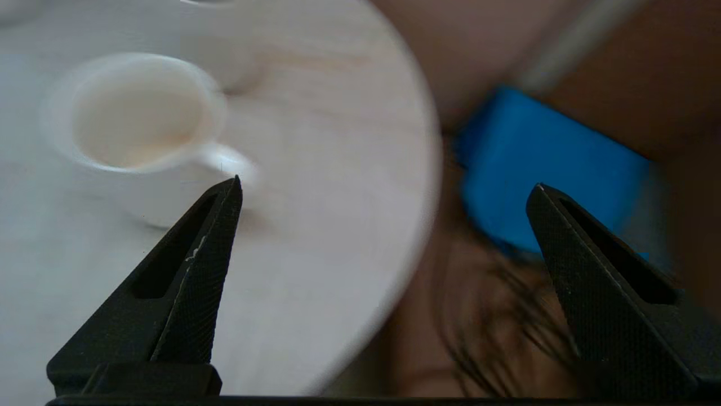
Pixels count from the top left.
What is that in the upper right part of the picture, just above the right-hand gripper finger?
It is a blurry, boxy object in bright blue, though I can't tell exactly what it is.
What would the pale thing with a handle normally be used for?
Holding drinks
What depth would a depth sensor at the camera report for the wide cream cup seen at <135, 113>?
Its depth is about 0.245 m.
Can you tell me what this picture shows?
A blurry view between two black gripper fingers shows a white cup on a pale rounded table, with a blue object and dark cables on the brownish floor beyond.
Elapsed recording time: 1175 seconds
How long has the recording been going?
1175 seconds
